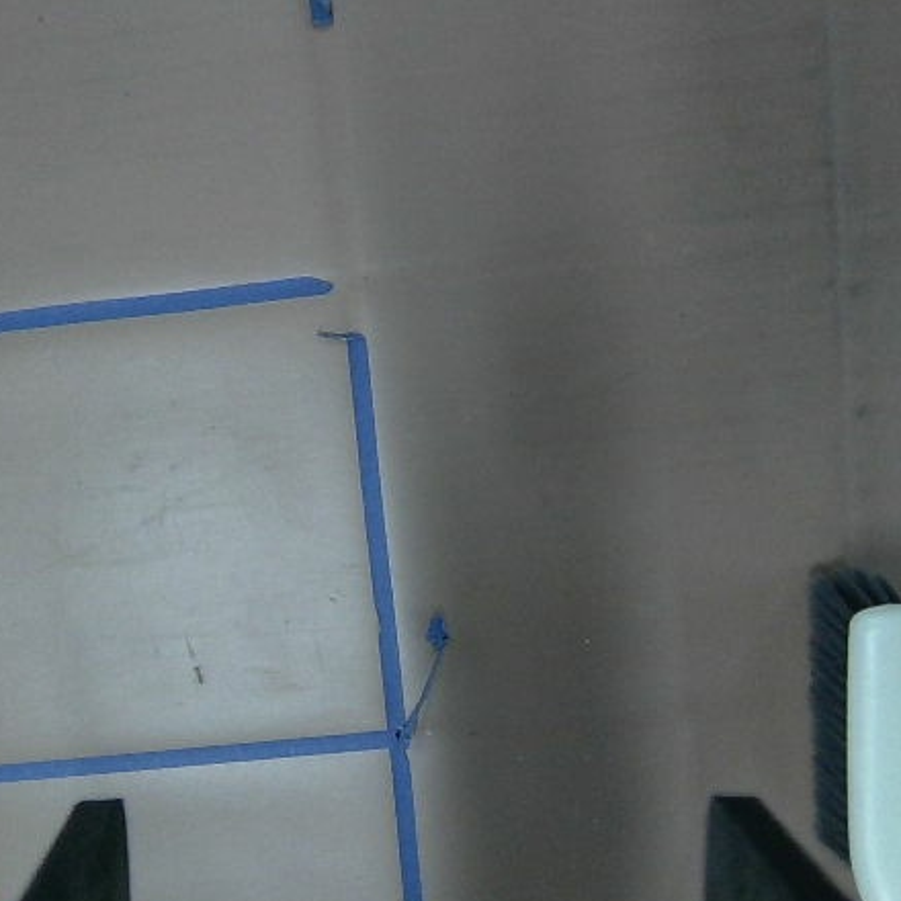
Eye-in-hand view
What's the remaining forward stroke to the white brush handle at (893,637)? 26.7 cm
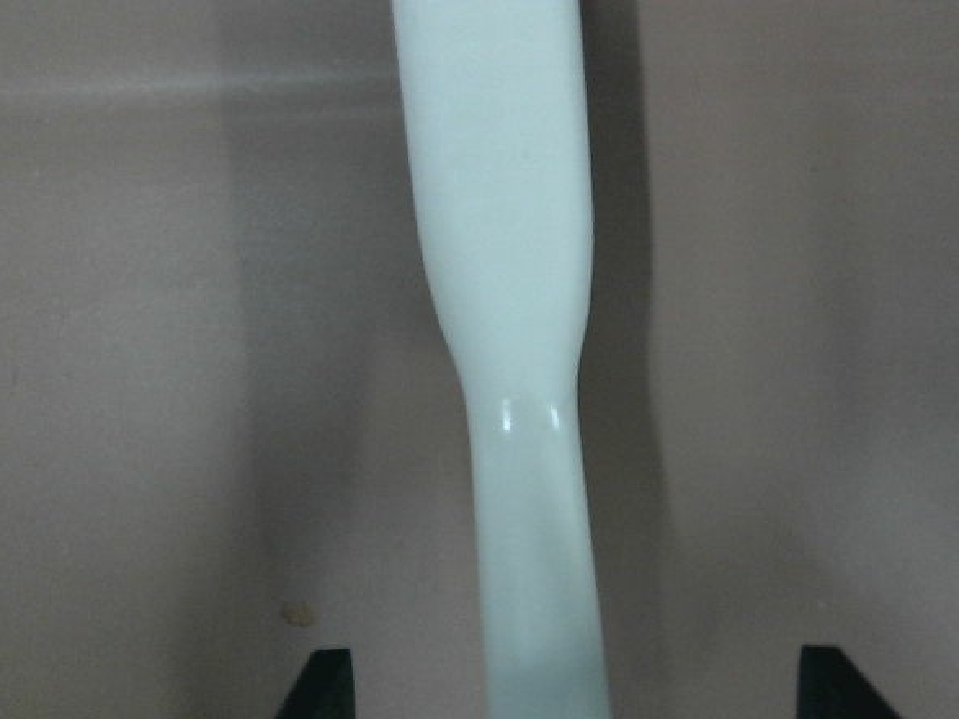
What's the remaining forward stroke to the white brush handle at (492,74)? 1.2 cm
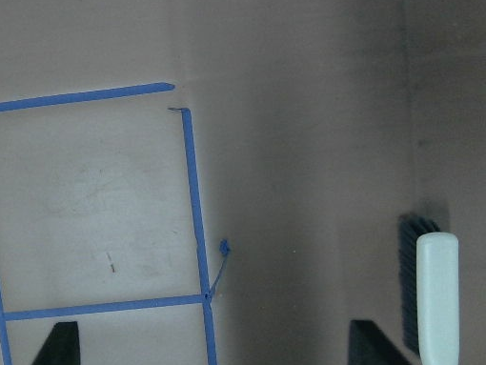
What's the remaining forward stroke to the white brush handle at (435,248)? 26.4 cm
